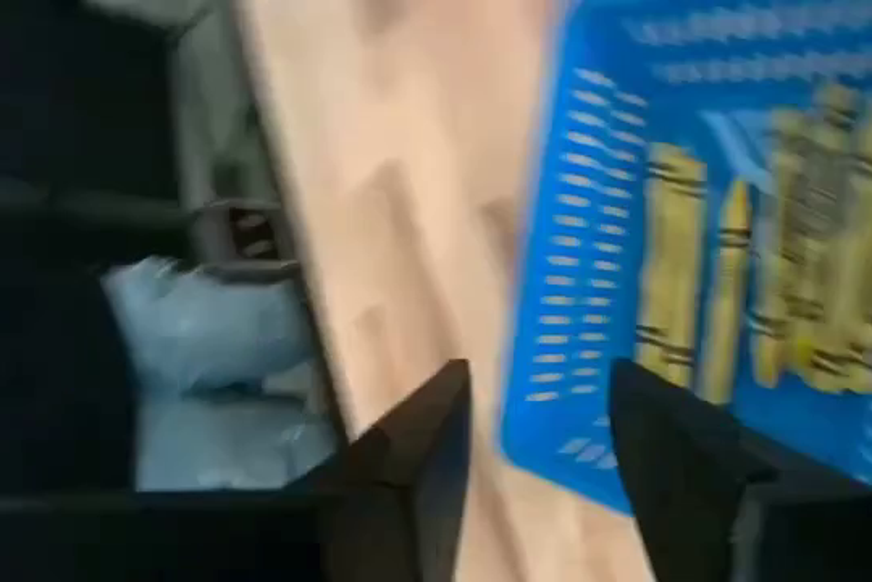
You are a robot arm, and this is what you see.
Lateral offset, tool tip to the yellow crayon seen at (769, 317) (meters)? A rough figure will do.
right 0.08 meters
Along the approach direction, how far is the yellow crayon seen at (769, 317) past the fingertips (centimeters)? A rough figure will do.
roughly 7 centimeters
